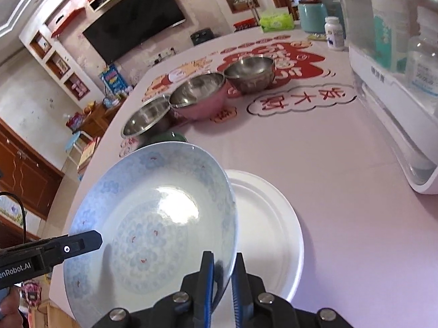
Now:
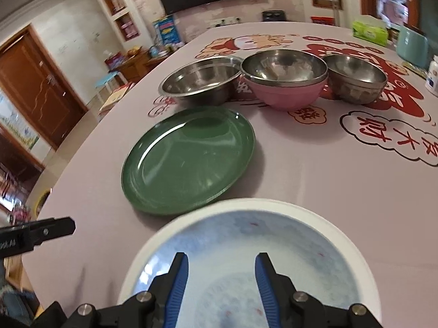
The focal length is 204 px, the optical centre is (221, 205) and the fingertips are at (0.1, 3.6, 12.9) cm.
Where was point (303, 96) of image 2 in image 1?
[213, 104]
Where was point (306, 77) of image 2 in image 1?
[214, 89]
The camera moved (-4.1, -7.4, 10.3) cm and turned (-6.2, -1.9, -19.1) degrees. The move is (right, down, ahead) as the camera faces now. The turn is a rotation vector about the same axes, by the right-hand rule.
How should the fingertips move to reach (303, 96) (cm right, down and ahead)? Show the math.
Match in image 1: (213, 104)
Lens distortion: too large to triangulate
Depth by eye ≈ 21.0 cm
Right of the camera ≈ 10.1 cm
Down from the camera ≈ -13.4 cm
From the fingertips = (right, down, depth) - fingertips = (10.1, -13.4, 21.0) - (0.1, 3.6, 12.9) = (10.0, -17.0, 8.1) cm
Would the fingertips close on that exact spot? no
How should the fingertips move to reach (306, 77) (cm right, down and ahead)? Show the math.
Match in image 1: (214, 89)
Lens distortion: too large to triangulate
Depth by eye ≈ 22.8 cm
Right of the camera ≈ 12.0 cm
Down from the camera ≈ -18.1 cm
From the fingertips = (right, down, depth) - fingertips = (12.0, -18.1, 22.8) - (0.1, 3.6, 12.9) = (11.9, -21.7, 9.9) cm
Would the fingertips close on that exact spot? no
